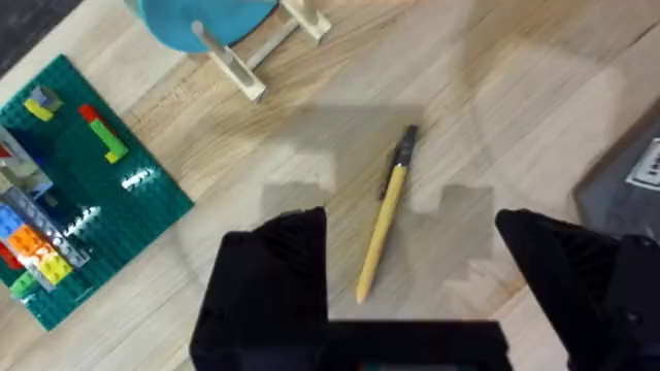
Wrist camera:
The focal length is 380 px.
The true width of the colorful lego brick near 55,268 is sixteen millimetres.
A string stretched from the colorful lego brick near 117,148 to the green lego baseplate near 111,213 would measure fifty-four millimetres.
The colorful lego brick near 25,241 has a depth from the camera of two hundred thirty-six millimetres.
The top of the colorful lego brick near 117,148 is nineteen millimetres above the tabletop.
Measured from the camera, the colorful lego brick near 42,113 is two hundred eighty-four millimetres away.
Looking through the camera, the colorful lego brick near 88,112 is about two hundred eighty-eight millimetres away.
